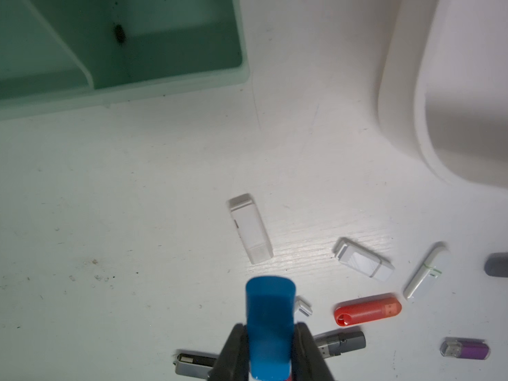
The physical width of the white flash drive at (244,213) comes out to 0.9in.
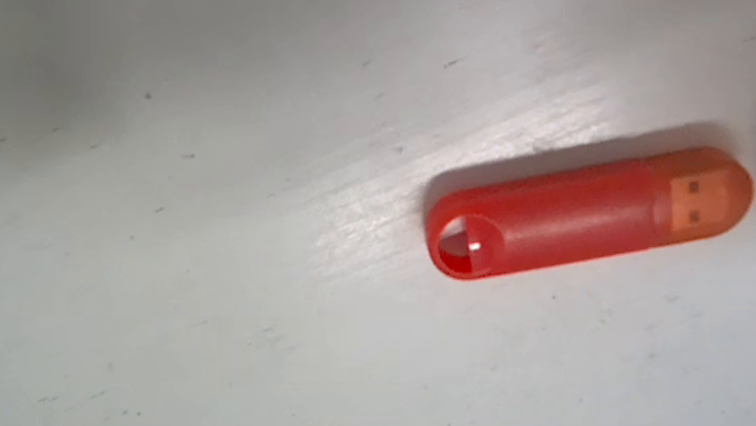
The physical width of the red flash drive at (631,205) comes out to 0.7in.
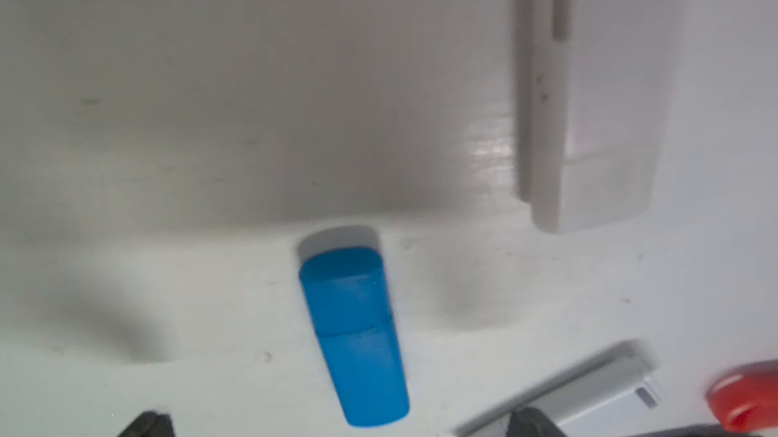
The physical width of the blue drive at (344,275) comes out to 0.6in.
